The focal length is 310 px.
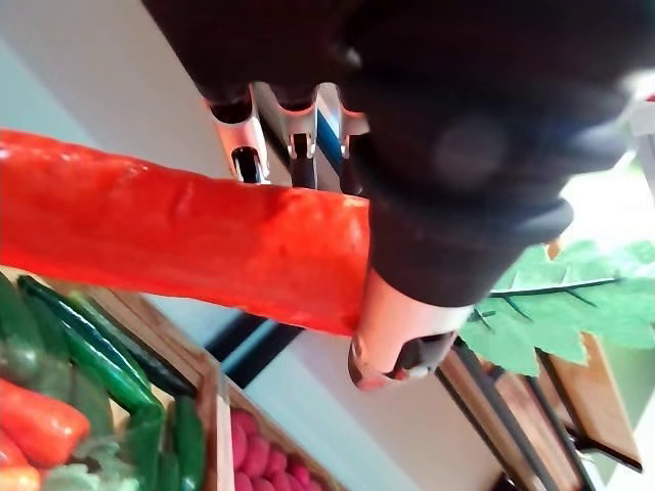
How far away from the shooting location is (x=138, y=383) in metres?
0.381

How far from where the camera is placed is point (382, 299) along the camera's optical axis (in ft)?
0.280

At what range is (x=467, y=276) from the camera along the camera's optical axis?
71mm

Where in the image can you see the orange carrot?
[184, 235]

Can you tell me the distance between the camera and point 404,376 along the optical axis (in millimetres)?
99

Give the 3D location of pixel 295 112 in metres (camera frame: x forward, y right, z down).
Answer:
(0.142, -0.019, -0.065)

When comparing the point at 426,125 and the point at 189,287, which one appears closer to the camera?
the point at 426,125

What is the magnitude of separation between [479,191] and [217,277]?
9.4 cm

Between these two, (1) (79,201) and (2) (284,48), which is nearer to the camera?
(2) (284,48)

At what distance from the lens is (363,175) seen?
0.067 m

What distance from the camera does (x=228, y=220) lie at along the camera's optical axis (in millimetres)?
116

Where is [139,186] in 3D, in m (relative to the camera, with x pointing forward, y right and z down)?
(0.118, -0.075, -0.026)

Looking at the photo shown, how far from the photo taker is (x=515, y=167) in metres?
0.051

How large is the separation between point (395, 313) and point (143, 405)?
412mm

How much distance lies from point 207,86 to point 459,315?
9.5cm

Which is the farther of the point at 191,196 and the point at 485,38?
the point at 191,196

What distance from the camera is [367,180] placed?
0.215 feet

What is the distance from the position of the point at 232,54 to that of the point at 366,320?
7.8 centimetres
